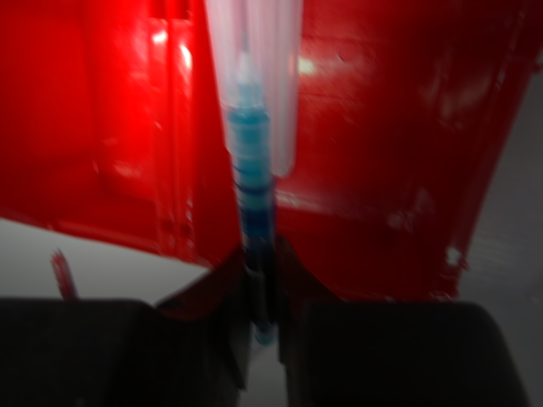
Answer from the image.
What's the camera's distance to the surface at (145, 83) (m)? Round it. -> 0.21 metres
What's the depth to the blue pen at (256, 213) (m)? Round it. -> 0.09 metres
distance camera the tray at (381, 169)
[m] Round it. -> 0.20 metres
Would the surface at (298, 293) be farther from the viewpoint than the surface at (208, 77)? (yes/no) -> no
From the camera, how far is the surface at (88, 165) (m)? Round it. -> 0.23 metres
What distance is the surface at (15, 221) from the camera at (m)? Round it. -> 0.20 metres
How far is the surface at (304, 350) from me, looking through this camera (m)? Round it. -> 0.03 metres
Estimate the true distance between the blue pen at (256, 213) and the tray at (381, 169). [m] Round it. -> 0.13 metres
